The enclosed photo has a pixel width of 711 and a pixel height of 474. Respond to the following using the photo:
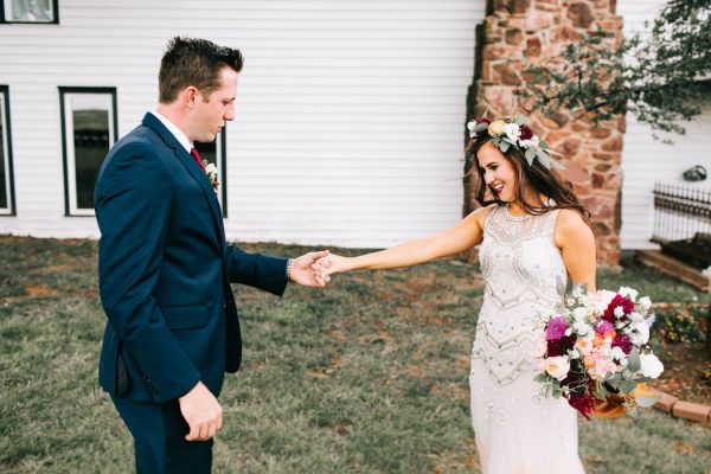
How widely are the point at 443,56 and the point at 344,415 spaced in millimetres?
7946

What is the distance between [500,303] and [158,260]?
1837 mm

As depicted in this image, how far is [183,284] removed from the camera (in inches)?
108

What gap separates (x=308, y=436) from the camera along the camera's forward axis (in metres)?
4.99

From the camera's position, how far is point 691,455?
16.2 feet

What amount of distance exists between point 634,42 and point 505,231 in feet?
12.6

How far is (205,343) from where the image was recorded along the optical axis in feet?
9.45

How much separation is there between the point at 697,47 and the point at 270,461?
17.0 feet

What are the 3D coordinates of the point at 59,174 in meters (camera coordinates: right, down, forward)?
(-5.01, -1.06, 12.09)

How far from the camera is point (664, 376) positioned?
6.38m

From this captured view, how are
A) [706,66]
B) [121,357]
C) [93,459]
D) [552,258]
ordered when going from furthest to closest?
[706,66] > [93,459] > [552,258] > [121,357]

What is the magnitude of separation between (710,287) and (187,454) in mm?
8979

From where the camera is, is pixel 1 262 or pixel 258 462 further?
pixel 1 262

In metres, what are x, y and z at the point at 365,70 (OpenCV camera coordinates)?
(0.17, -2.77, 11.86)

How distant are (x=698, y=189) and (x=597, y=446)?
8.51 metres

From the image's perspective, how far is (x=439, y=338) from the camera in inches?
291

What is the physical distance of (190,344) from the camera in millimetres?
2822

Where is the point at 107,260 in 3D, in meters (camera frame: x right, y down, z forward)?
(-0.87, 0.08, 2.51)

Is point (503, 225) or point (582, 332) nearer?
point (582, 332)

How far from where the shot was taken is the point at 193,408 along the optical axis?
2.58 meters

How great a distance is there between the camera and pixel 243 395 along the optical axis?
5.70 meters

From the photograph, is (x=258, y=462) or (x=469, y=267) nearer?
(x=258, y=462)

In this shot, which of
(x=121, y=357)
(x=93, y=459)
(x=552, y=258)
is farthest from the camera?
(x=93, y=459)
